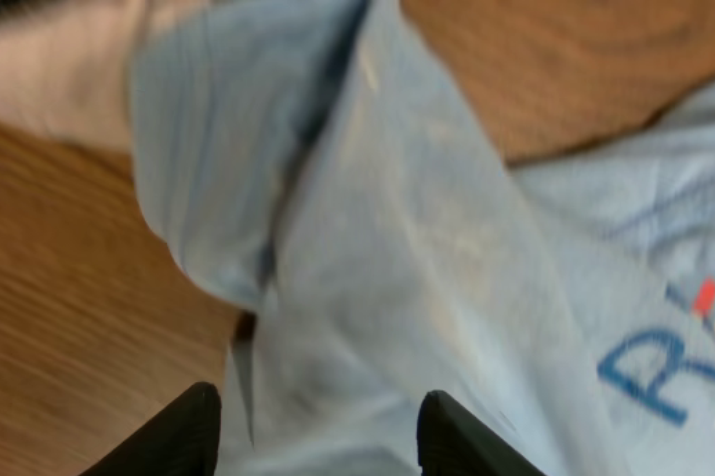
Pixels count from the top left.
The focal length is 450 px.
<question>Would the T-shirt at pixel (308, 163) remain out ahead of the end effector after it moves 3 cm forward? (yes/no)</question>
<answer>yes</answer>
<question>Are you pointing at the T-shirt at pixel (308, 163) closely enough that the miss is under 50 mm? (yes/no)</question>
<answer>yes</answer>
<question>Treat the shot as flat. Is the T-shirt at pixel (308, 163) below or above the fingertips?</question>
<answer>above</answer>
